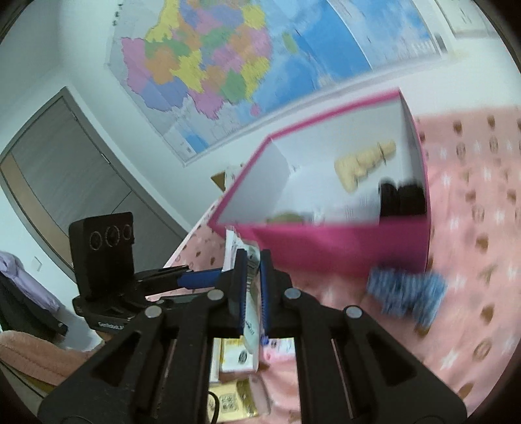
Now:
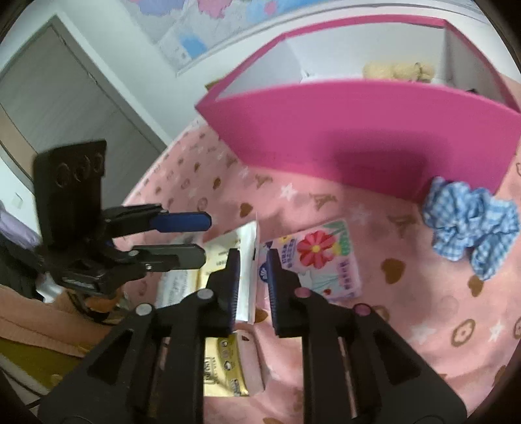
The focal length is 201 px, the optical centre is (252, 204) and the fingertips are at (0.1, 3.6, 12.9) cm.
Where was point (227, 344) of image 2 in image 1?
[243, 384]
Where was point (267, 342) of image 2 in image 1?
[270, 382]
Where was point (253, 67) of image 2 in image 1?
[247, 178]
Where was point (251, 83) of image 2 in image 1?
[247, 193]
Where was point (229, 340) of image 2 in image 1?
[244, 381]
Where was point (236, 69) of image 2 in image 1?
[234, 184]
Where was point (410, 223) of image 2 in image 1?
[364, 295]
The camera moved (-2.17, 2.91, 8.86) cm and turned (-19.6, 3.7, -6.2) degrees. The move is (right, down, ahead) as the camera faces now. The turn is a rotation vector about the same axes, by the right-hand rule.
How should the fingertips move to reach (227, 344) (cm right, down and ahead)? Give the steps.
Same point in image 1: (243, 384)
Lens distortion: too large to triangulate
Depth ≈ 11.7 cm
Right of the camera ≈ -1.8 cm
Down from the camera ≈ 9.9 cm
From the fingertips = (right, down, depth) - fingertips = (-1.8, 9.9, 11.7) - (0.1, 3.6, 12.9) = (-1.9, 6.3, -1.2) cm
Is that point where the fingertips would close? no
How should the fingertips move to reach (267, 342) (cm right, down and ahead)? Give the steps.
Same point in image 1: (270, 382)
Lens distortion: too large to triangulate
Depth ≈ 12.6 cm
Right of the camera ≈ 1.1 cm
Down from the camera ≈ 10.4 cm
From the fingertips = (right, down, depth) - fingertips = (1.1, 10.4, 12.6) - (0.1, 3.6, 12.9) = (1.0, 6.8, -0.3) cm
Is that point where the fingertips would close? no
